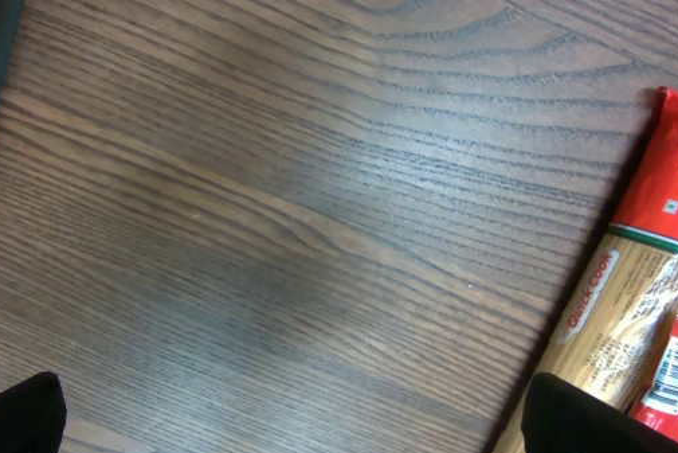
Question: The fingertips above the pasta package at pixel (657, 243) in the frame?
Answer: No.

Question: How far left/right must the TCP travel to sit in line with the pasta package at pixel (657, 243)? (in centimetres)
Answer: 16.6 centimetres right, roughly.

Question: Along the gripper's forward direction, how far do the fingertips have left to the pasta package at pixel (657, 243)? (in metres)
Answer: That'd be 0.103 metres.

